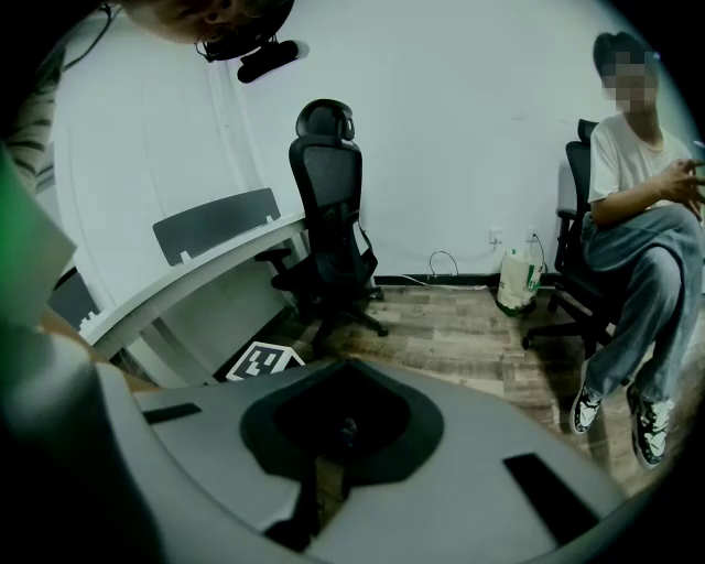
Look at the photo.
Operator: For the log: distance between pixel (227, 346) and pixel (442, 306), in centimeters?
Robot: That's roughly 145.4 cm.
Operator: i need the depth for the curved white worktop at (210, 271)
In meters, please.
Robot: Approximately 0.369 m.
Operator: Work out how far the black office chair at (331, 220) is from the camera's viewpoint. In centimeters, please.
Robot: Close to 72.5 cm.
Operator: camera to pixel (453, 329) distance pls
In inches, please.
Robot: I'd say 32.4 in.
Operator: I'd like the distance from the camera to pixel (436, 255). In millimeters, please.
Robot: Around 1091 mm.
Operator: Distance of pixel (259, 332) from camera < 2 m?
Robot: Yes.
